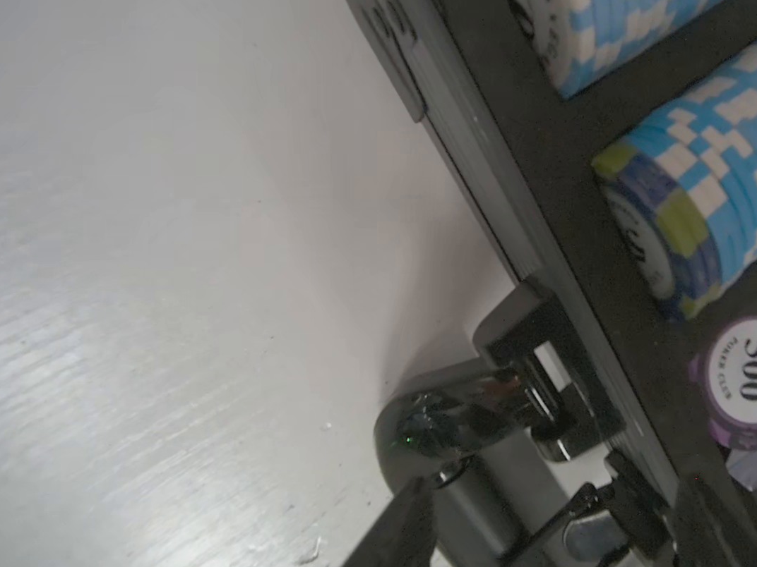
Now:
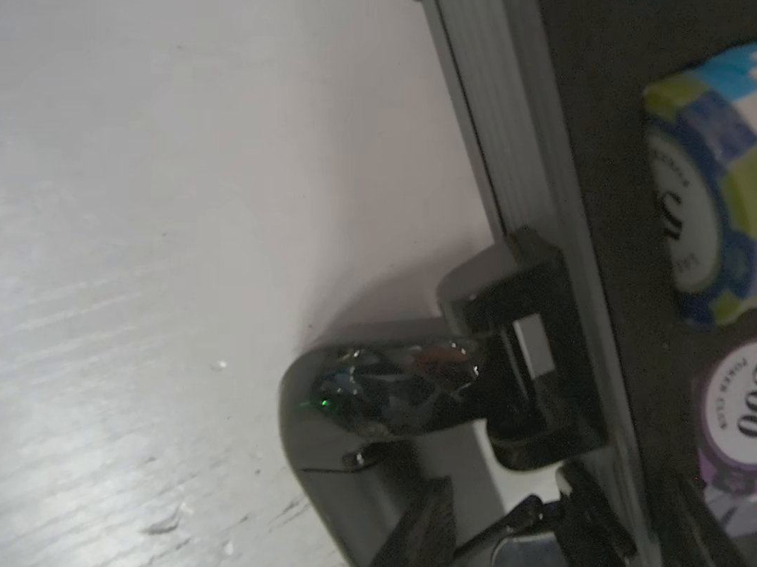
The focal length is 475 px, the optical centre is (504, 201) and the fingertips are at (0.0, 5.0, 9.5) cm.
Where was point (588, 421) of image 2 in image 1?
[605, 415]
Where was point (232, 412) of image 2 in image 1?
[342, 460]
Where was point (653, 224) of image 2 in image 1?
[623, 254]
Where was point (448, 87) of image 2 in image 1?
[455, 180]
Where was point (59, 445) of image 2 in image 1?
[228, 507]
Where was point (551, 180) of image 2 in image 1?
[534, 245]
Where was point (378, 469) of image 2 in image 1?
[457, 482]
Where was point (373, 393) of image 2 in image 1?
[444, 424]
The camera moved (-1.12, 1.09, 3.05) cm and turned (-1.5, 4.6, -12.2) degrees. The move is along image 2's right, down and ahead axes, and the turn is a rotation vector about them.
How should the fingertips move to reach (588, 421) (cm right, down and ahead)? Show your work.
In image 1: (605, 415)
Lens distortion: small
Corrected for the turn = (605, 415) rotated by (1.5, -4.6, 12.2) degrees = (520, 410)
Parallax in x = 520 − 588 = -68 px
Pixels from centre = 520 − 504 = 16 px
Depth = (focal length × move right − pixels from centre × move ahead) ÷ parallax = (475 × (-1.12) − 16 × 3.05) ÷ (-68) = (-532 − 48.8) ÷ (-68) = -580.8 ÷ (-68) = 8.5 cm
Right of the camera ≈ 1.5 cm
Down from the camera ≈ 3.7 cm
From the fingertips = (right, down, depth) − fingertips = (1.5, 3.7, 8.5) − (0.0, 5.0, 9.5) = (1.5, -1.3, -1.0) cm
Would the fingertips close on that exact spot? maybe
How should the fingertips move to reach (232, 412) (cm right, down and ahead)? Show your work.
In image 1: (342, 460)
Lens distortion: small, but non-square pixels can throw off triangulation
Depth by eye ≈ 11.8 cm
Right of the camera ≈ -6.8 cm
Down from the camera ≈ 4.9 cm
From the fingertips = (right, down, depth) − fingertips = (-6.8, 4.9, 11.8) − (0.0, 5.0, 9.5) = (-6.8, -0.1, 2.3) cm
Would the fingertips close on that exact spot? no
